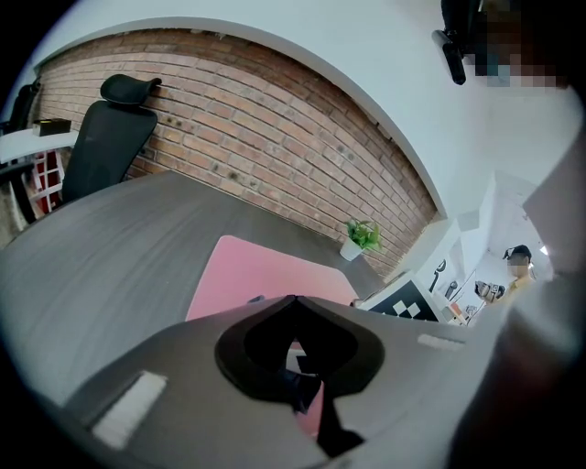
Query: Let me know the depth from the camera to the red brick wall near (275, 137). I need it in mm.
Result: 528
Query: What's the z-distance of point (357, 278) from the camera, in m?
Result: 0.535
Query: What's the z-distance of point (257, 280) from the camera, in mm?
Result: 276
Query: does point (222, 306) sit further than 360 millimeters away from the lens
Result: nope
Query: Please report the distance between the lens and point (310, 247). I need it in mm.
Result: 567
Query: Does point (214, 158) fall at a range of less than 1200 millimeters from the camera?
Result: yep
